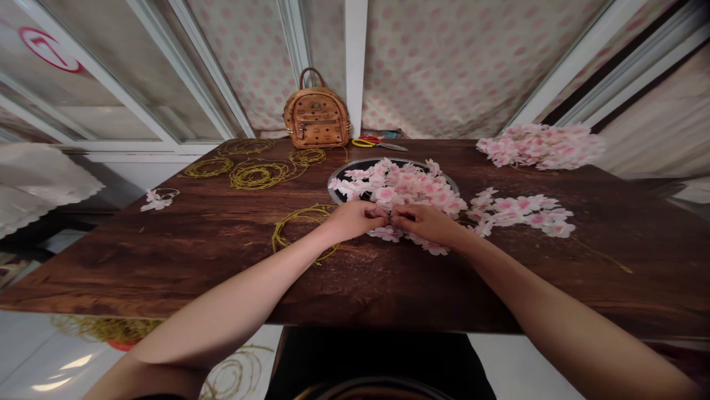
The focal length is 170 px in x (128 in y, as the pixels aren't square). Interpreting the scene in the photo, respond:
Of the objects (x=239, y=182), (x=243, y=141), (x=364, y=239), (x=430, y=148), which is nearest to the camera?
(x=364, y=239)

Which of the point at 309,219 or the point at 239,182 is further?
the point at 239,182

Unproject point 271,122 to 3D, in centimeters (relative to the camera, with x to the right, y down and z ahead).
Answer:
(-31.7, -41.6, 72.5)

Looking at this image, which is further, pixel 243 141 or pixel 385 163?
pixel 243 141

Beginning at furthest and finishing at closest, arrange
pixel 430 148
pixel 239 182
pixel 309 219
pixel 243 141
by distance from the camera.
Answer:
pixel 243 141 > pixel 430 148 > pixel 239 182 > pixel 309 219

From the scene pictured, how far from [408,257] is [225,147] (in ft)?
2.376

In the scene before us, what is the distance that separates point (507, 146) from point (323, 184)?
519 millimetres

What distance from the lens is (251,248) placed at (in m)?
0.299

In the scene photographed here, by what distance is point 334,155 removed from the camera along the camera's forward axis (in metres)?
0.559

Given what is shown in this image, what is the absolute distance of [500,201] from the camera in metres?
0.337

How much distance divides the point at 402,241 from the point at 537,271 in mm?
207

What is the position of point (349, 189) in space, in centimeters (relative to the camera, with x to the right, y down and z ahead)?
(0.4, -2.4, 36.4)

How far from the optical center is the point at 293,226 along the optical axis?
0.336 meters

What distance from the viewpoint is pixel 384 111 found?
0.681m

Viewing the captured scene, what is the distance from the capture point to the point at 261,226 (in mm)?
337

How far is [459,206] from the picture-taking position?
1.031ft

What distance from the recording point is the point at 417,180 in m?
0.347

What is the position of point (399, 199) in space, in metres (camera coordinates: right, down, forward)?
(0.106, 0.004, 0.349)

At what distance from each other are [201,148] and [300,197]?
73.9cm

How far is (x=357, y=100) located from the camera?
0.559m

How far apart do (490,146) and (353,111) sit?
43.9cm

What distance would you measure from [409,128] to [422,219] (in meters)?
0.694

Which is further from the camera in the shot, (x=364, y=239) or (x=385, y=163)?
(x=385, y=163)
